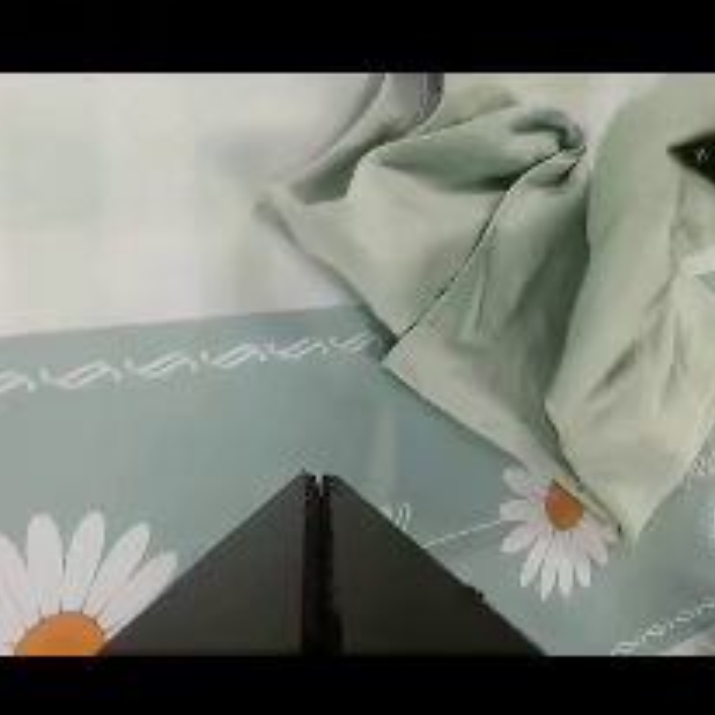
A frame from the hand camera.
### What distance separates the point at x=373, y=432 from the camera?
~16.5in

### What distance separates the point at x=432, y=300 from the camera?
~17.4in

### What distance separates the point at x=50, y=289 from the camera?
~12.6in

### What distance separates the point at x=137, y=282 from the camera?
~13.4in

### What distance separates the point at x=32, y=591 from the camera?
~12.5in

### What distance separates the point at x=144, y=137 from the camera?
~13.5in

